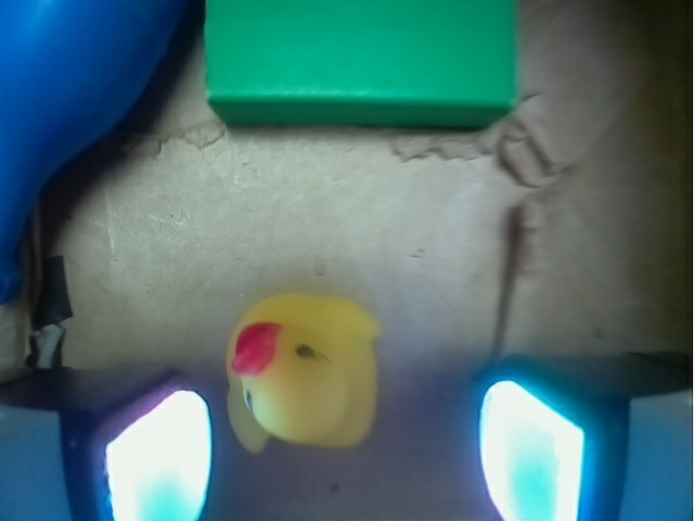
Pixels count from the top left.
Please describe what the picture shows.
The picture shows a yellow toy duck with a reddish-pink beak on a worn brown surface between two brightly lit gripper fingers, with a green block and part of a smooth blue object above it.
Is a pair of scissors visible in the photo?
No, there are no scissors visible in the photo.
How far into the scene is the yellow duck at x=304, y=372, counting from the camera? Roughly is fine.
Approximately 8cm.
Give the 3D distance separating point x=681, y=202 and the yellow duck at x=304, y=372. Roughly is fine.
About 11cm.
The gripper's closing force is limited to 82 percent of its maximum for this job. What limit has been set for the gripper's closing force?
82 percent of maximum
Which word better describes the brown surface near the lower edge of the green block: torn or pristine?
Torn
